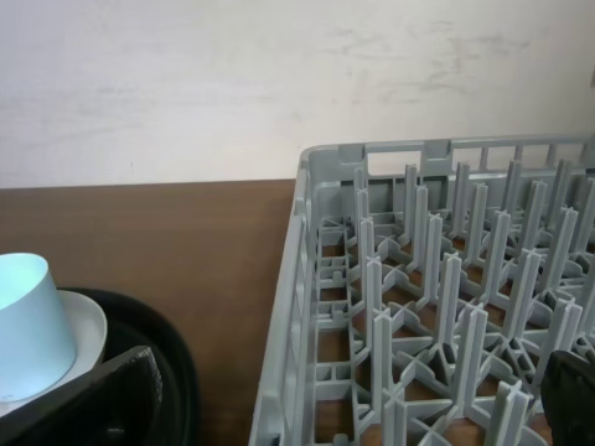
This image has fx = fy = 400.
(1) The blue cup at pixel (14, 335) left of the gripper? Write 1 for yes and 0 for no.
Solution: 1
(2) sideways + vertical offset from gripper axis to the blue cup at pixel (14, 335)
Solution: left 21.3 centimeters / down 9.9 centimeters
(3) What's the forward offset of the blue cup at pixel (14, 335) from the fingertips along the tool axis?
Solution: 12.6 centimeters
